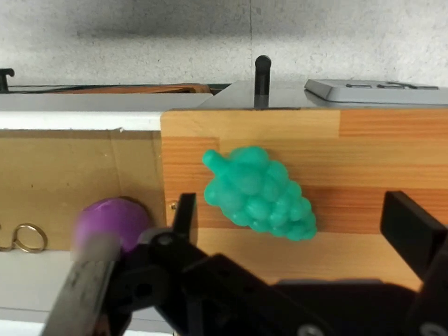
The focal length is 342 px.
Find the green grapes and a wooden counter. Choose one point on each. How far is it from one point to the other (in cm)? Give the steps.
Green grapes: at (264, 196), depth ≈ 18.0 cm
Wooden counter: at (398, 154), depth ≈ 20.2 cm
Difference in the image plane ≈ 8.4 cm
Depth difference = 20.2 - 18.0 = 2.2 cm
Total distance = √(difference in the image plane² + depth difference²) = √(8.4² + 2.2²) = 8.7 cm
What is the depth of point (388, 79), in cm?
73.2
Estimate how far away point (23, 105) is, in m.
0.260
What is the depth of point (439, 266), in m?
0.093
